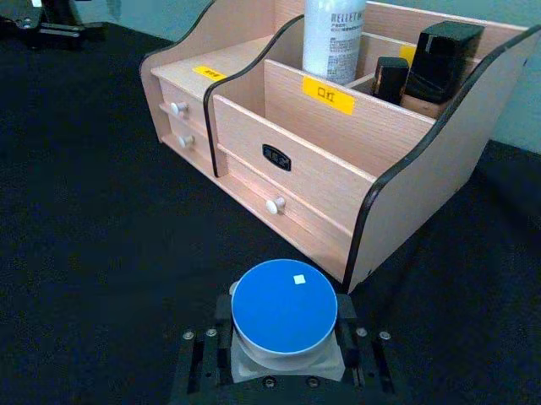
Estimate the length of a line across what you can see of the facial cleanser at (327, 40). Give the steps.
True size ≈ 4.2 cm
Endpoints: (304, 38), (359, 43)
Size in pixels = √((359 - 304)² + (43 - 38)²) = 55 px
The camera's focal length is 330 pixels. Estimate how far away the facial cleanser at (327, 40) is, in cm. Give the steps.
Depth = focal length × true size / size in pixels = 330 × 4.2 / 55 = 25.2 cm
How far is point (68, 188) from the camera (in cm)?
33.1
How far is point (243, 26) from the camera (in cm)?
38.3
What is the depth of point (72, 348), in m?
0.21
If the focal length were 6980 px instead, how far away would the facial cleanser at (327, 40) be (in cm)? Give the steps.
Depth = focal length × true size / size in pixels = 6980 × 4.2 / 55 = 533.0 cm
